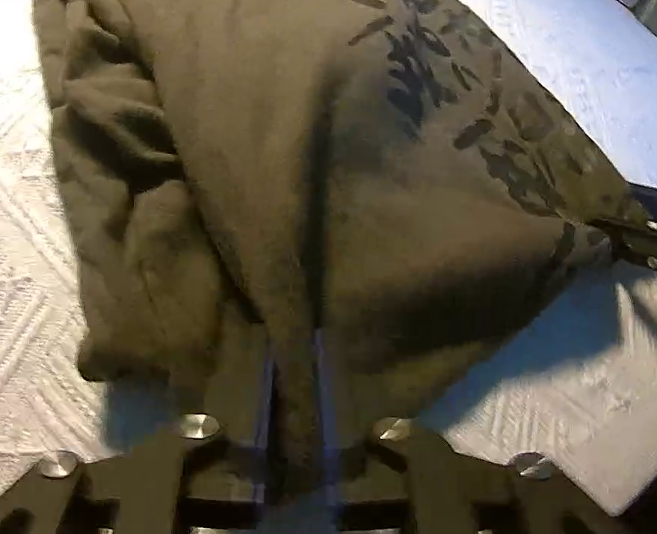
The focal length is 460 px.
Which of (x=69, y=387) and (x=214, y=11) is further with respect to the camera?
(x=214, y=11)

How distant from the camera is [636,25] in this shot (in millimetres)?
432

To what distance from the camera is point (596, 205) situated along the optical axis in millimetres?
197

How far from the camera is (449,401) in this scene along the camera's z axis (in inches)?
5.69

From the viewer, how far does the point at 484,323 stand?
5.86 inches

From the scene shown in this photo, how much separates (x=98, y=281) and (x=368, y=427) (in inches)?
3.33

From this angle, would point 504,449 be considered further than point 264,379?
Yes

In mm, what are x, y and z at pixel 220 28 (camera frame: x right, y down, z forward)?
(-44, -98, 169)

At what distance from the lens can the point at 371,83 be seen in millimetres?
167

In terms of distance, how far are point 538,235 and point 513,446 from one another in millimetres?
74

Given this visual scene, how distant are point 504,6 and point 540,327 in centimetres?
29.8

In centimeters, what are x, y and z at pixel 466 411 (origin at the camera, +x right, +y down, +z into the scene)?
(4.6, 4.9, 14.4)

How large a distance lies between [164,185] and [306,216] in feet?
0.157

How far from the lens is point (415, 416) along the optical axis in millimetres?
137

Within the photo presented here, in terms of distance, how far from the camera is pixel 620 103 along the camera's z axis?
298 mm

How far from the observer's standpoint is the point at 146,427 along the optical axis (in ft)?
0.379

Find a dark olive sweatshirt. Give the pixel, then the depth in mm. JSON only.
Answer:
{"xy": [300, 101], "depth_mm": 148}
